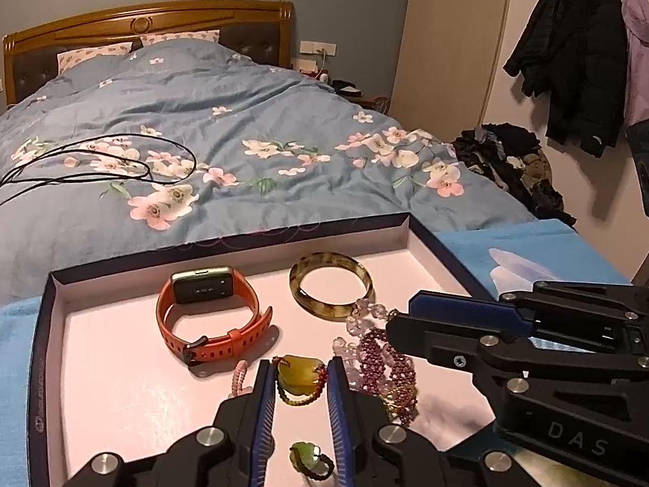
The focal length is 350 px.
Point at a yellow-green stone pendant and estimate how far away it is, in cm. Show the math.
Pixel: (298, 374)
Edges: (297, 396), (302, 357)
Apparent size = √((302 − 297)² + (396 − 357)²) = 39 px
True size ≈ 1.4 cm
Depth = focal length × true size ÷ apparent size = 350 × 1.4 ÷ 39 = 12.6 cm
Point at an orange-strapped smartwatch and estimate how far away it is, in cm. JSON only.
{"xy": [207, 284], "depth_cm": 22.6}
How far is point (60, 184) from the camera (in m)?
0.422
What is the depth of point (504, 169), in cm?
133.7
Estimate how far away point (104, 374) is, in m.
0.183
